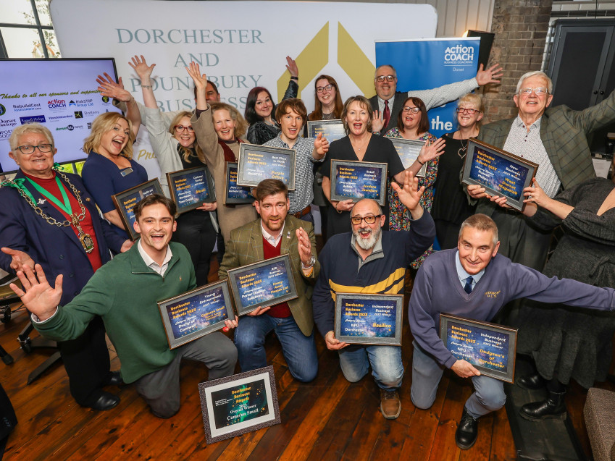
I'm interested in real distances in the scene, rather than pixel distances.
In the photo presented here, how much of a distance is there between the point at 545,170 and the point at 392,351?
194cm

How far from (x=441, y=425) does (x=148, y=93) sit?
14.0 ft

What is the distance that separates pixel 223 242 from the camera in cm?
457

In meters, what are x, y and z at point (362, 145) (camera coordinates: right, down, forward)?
(0.54, -0.83, 3.74)

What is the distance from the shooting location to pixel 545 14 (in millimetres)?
5184

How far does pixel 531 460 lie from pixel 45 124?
5.57 m

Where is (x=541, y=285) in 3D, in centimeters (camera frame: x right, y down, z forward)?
(156, 37, 252)

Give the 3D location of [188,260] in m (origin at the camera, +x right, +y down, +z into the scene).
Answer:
(-0.92, 0.23, 3.07)

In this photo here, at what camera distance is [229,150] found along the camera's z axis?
12.5 ft

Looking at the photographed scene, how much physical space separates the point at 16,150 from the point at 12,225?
0.53m

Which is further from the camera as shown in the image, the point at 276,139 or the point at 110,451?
the point at 276,139

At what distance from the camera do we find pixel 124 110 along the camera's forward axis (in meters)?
4.72

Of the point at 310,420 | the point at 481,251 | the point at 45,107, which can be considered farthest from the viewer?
the point at 45,107

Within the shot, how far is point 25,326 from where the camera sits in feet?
14.9

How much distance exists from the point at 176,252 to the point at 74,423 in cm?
157

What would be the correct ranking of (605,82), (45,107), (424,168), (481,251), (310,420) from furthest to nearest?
(605,82) > (45,107) > (424,168) > (310,420) > (481,251)

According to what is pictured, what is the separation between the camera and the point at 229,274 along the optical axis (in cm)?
295

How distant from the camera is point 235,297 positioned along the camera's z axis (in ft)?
9.79

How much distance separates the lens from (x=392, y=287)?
3075 millimetres

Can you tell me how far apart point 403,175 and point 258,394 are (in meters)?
2.26

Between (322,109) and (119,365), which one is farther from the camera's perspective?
(322,109)

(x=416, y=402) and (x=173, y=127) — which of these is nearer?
(x=416, y=402)

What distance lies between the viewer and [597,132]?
5581 mm
